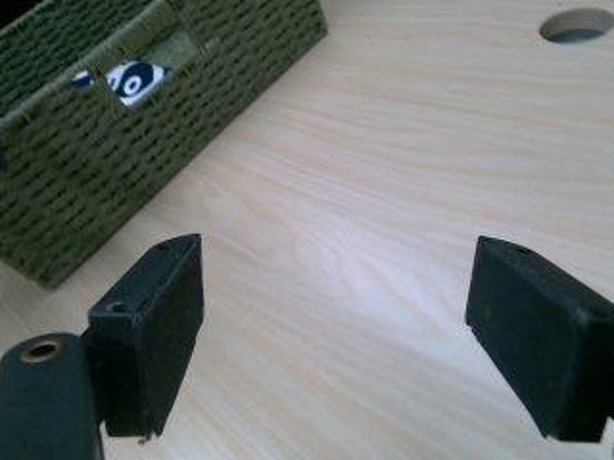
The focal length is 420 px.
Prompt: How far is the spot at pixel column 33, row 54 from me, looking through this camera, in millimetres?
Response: 476

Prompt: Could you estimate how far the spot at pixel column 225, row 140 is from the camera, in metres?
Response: 0.390

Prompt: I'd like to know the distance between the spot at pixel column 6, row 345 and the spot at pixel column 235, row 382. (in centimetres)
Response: 21.4

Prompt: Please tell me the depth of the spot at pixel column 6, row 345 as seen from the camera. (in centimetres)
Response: 32.3

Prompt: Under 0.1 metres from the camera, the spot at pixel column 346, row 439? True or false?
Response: False

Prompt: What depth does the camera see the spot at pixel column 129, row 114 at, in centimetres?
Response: 33.0

